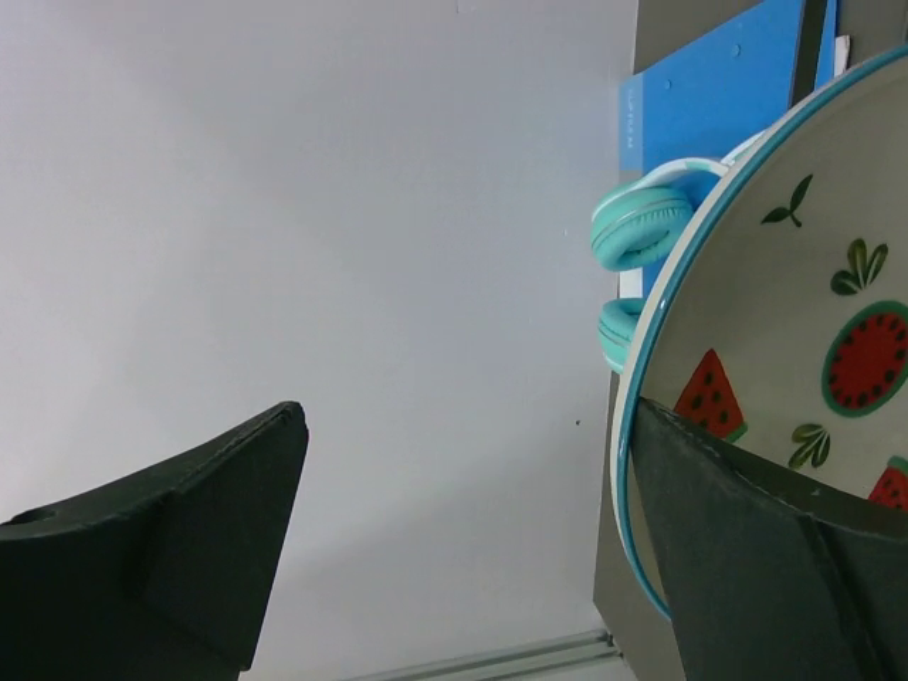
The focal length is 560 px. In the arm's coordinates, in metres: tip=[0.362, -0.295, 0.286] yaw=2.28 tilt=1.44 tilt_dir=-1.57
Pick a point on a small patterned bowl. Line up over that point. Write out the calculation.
Small patterned bowl: at (771, 339)
Where the gripper would land: (688, 400)
Error right in the picture ≈ -0.005 m, after correcting for the viewing angle (in raw pixels, the point is right of the landing spot)
Error up in the picture ≈ 0.016 m
Picture right, in the arm's axes = (cos(yaw), sin(yaw)) = (cos(2.28), sin(2.28)) = (-0.651, 0.759)
Picture up, in the arm's axes = (-sin(yaw), cos(yaw)) = (-0.759, -0.651)
Move = error right * picture right + error up * picture up = -0.005 * (-0.651, 0.759) + 0.016 * (-0.759, -0.651) = (-0.009, -0.014) m
Goal = tip + move = (0.362, -0.295) + (-0.009, -0.014) = (0.353, -0.309) m
Length of the move = sqrt((-0.009)^2 + (-0.014)^2) = 0.017 m
Lined up before moving (within 0.02 m)? 0.017 < 0.02, so yes
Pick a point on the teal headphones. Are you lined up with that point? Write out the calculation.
Teal headphones: at (641, 216)
Where the gripper would land: (688, 400)
Error right in the picture ≈ -0.273 m
Error up in the picture ≈ 0.066 m
Picture right, in the arm's axes = (cos(yaw), sin(yaw)) = (cos(2.28), sin(2.28)) = (-0.651, 0.759)
Picture up, in the arm's axes = (-sin(yaw), cos(yaw)) = (-0.759, -0.651)
Move = error right * picture right + error up * picture up = -0.273 * (-0.651, 0.759) + 0.066 * (-0.759, -0.651) = (0.128, -0.250) m
Goal = tip + move = (0.362, -0.295) + (0.128, -0.250) = (0.490, -0.545) m
Length of the move = sqrt(0.128^2 + (-0.250)^2) = 0.281 m
Lined up (within 0.02 m)? 0.281 >= 0.02, so no
